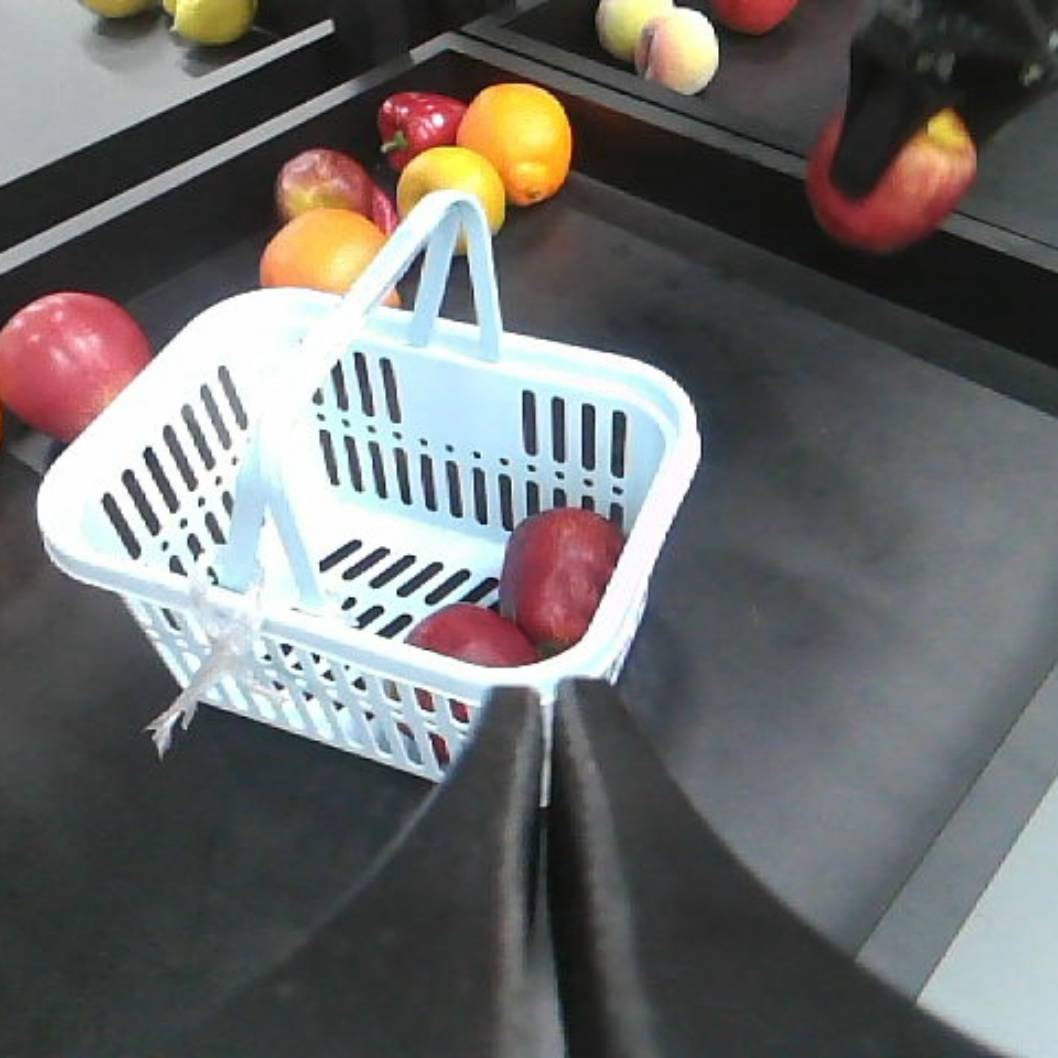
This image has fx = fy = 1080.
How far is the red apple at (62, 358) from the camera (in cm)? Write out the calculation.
True span ≈ 9.1 cm
Edges: (12, 410), (115, 304)
Apparent span = √((115 − 12)² + (410 − 304)²) = 148 px
Depth = focal length × true span / apparent span = 1080 × 9.1 / 148 = 66.4 cm
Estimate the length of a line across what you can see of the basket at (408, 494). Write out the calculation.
True span ≈ 27.1 cm
Edges: (150, 642), (640, 363)
Apparent span = √((640 − 150)² + (642 − 363)²) = 564 px
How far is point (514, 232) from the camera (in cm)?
88.1
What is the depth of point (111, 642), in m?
0.61
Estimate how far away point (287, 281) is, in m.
0.74
